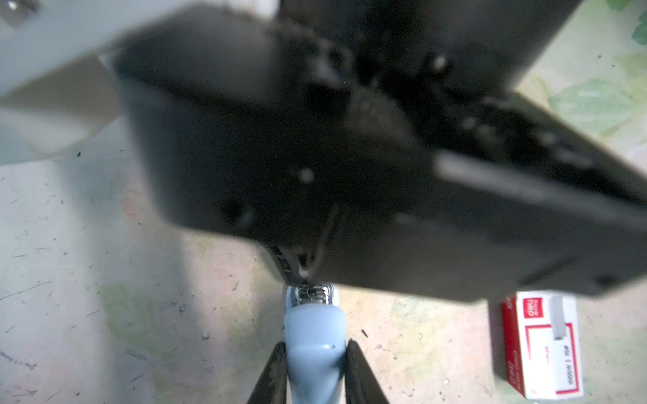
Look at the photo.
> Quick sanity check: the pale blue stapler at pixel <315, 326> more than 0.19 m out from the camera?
Nope.
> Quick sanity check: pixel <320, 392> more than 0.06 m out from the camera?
Yep.
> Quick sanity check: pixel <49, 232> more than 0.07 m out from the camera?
Yep.
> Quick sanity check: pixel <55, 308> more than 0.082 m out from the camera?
Yep.
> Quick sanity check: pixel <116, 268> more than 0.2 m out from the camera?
Nope.
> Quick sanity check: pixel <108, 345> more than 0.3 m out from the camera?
Nope.
